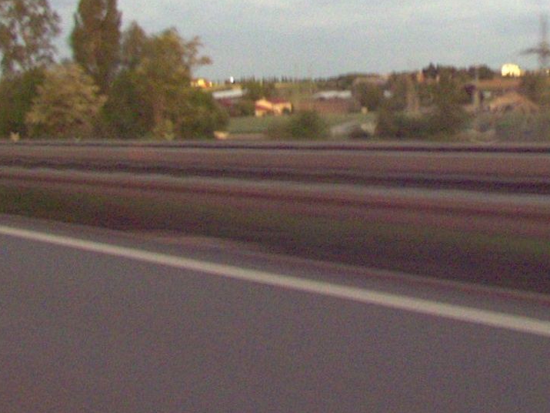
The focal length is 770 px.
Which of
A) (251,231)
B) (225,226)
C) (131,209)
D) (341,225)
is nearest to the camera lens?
(341,225)

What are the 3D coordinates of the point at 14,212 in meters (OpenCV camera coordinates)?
(-4.65, 0.05, 14.77)

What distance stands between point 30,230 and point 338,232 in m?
5.42

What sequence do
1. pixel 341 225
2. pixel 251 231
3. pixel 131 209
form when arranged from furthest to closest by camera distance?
pixel 131 209, pixel 251 231, pixel 341 225

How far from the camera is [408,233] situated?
9.29 metres

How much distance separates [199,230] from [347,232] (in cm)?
227

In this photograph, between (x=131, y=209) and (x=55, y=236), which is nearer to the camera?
(x=55, y=236)

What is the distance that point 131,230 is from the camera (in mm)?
11441

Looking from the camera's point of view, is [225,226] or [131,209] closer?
[225,226]

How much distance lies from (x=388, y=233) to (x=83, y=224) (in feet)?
17.1

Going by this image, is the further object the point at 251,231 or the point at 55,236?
the point at 55,236

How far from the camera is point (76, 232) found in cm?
1218

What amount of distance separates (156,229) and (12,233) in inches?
93.9

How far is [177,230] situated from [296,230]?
2089mm

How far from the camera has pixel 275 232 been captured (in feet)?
35.4

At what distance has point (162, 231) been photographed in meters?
11.4

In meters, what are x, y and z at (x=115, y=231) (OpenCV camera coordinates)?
(-2.27, 0.32, 11.70)

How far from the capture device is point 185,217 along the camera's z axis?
504 inches

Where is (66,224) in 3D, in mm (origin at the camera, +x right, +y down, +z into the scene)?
(-3212, 235, 12705)

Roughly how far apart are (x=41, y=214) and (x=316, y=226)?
6.39m

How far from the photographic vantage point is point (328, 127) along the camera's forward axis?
69.5 metres

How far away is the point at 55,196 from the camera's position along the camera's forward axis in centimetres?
1485

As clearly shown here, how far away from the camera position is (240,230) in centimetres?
1095
